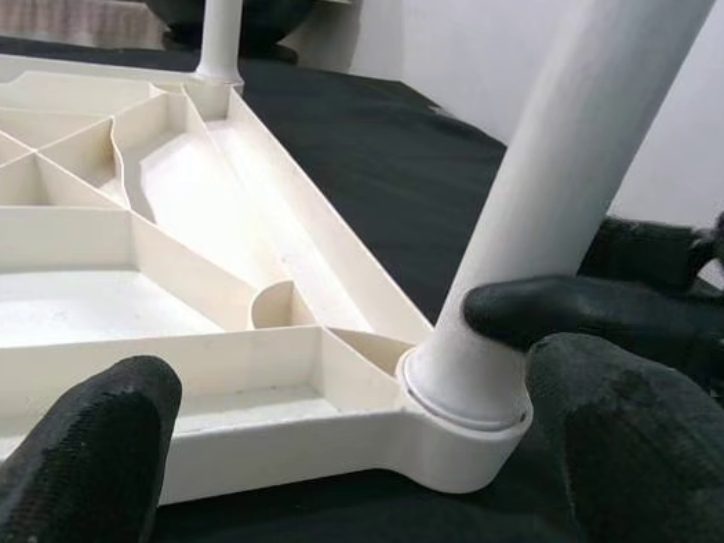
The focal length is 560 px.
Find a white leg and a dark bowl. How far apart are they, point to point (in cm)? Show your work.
White leg: pixel (630, 32), depth ≈ 14.8 cm
Dark bowl: pixel (167, 4), depth ≈ 102.2 cm
Difference in the image plane ≈ 60.6 cm
Depth difference = 102.2 - 14.8 = 87.4 cm
Straight-line distance = sqrt(difference in the image plane^2 + depth difference^2) = sqrt(60.6^2 + 87.4^2) = 106.4 cm
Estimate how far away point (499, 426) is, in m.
0.210
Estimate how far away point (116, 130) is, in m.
0.407
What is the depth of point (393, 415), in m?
0.209
